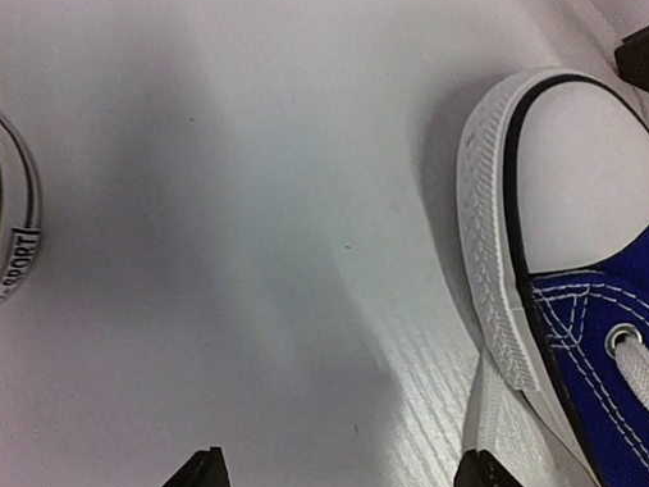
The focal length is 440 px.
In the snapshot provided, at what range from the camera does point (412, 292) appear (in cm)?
13.3

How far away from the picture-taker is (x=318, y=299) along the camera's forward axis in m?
0.132

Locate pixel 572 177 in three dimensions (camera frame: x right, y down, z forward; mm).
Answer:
(64, -17, 100)

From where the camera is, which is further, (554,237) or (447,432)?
(447,432)

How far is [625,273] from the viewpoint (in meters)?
0.093

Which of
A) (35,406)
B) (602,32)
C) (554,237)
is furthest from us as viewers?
(602,32)

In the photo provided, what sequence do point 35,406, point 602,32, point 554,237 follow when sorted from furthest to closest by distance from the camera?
point 602,32, point 35,406, point 554,237

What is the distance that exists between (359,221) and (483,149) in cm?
4.4

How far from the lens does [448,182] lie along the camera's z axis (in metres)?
0.137

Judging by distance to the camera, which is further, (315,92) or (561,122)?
(315,92)

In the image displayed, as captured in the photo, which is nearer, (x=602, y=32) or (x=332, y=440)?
(x=332, y=440)

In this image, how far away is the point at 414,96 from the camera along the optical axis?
0.460 feet

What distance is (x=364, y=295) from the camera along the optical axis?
0.434ft

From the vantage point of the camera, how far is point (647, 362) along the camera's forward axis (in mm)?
85

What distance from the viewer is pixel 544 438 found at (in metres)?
0.129

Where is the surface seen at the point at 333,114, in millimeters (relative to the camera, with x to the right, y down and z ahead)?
(3, -42, 138)

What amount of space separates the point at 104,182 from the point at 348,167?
0.268 feet

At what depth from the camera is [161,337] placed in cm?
12.8

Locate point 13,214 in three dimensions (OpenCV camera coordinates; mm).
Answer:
(-97, -9, 112)

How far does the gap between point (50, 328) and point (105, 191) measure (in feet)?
0.165

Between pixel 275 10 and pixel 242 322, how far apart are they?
0.109m

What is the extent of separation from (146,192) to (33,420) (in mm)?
92

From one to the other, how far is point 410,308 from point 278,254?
0.144 ft
